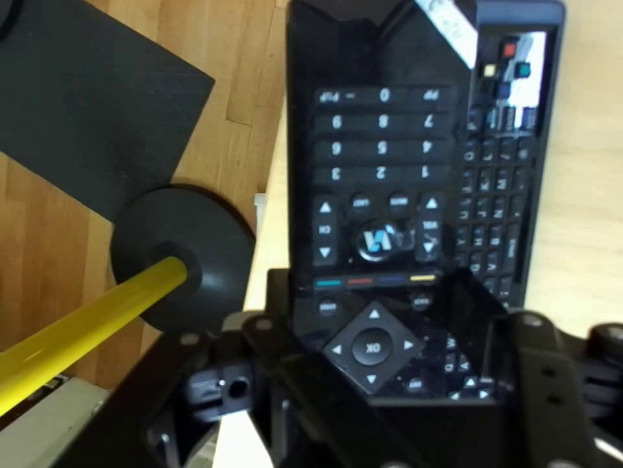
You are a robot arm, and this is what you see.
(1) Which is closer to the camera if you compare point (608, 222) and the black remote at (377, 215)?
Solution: the black remote at (377, 215)
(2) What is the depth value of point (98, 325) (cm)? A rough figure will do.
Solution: 73 cm
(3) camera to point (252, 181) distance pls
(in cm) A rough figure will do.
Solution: 98 cm
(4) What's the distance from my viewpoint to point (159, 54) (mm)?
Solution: 961 mm
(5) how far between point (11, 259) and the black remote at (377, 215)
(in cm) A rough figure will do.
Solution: 130 cm
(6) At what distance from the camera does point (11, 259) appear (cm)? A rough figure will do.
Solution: 118 cm
